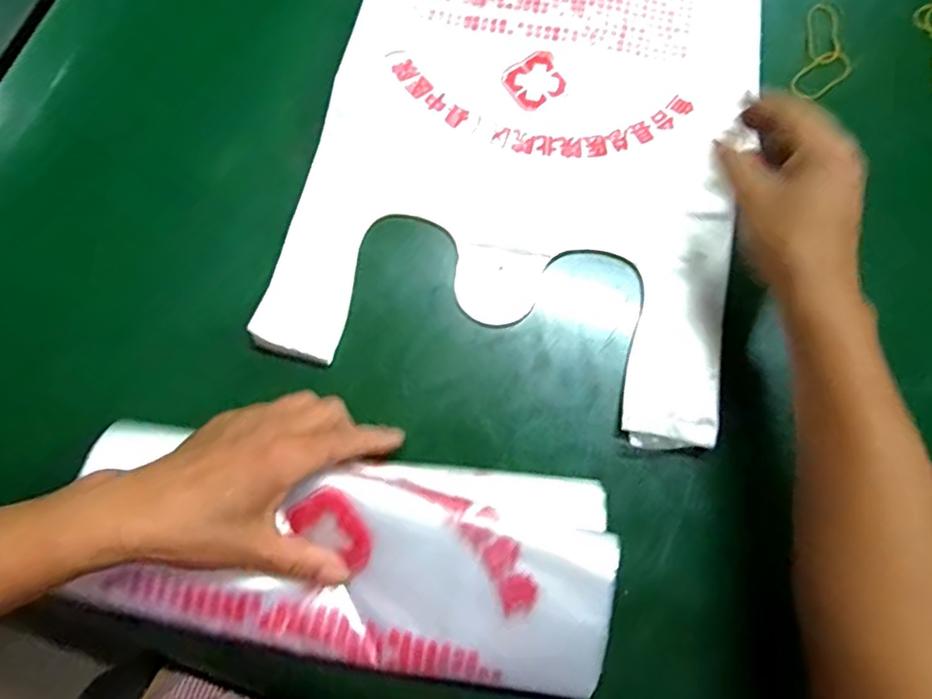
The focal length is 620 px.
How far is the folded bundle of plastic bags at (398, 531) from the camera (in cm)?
34.5
